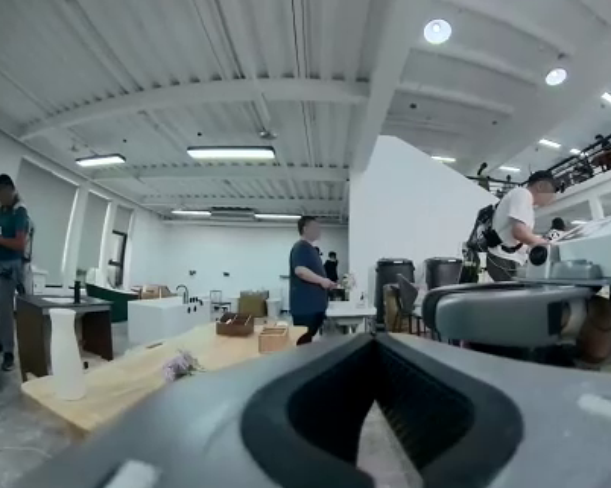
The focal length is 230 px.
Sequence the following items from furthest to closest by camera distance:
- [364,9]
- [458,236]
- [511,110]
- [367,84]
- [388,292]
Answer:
[511,110], [458,236], [388,292], [367,84], [364,9]

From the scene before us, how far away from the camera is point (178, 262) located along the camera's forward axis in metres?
5.568

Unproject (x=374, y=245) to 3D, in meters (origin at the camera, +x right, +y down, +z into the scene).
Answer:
(1.071, 0.036, 3.491)

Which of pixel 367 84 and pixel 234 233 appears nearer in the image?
pixel 367 84

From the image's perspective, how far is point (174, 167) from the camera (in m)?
4.016

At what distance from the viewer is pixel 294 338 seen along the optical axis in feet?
4.634

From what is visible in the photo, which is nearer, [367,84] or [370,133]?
[367,84]

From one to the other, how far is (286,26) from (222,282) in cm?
520.4

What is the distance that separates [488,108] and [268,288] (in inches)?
310.24

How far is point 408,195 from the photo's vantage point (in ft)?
12.200

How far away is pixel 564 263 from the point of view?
0.322ft

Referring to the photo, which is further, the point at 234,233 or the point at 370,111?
the point at 234,233

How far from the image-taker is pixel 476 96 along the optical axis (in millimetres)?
4274

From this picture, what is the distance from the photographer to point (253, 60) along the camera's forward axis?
1702 mm

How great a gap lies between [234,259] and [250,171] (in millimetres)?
2440

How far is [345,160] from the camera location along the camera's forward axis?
342.0 centimetres

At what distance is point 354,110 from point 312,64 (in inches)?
29.02

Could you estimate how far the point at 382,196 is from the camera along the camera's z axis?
3645 mm

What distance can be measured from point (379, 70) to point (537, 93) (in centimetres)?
651.1

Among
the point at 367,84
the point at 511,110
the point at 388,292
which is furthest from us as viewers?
the point at 511,110

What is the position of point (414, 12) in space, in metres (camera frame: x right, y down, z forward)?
(0.546, -1.373, 0.858)

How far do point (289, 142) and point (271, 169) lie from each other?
0.882m

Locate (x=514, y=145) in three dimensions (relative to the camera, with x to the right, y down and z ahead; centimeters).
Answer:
(670.6, -323.4, 506.2)
